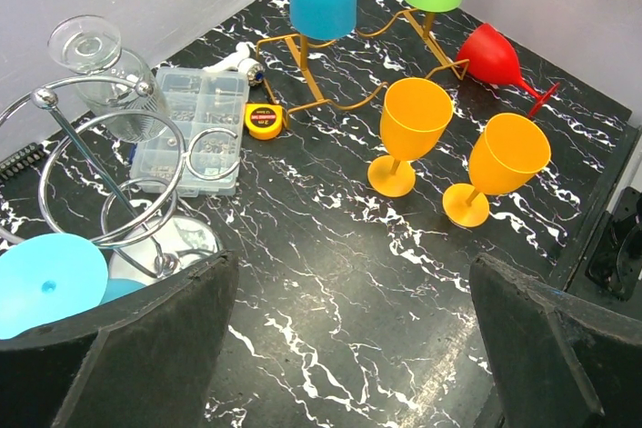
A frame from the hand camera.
Query: How far does the light-blue disc at (43,284) sit to either side of the jaws? (Unit: mm) Use signs: + is right.
Result: -206
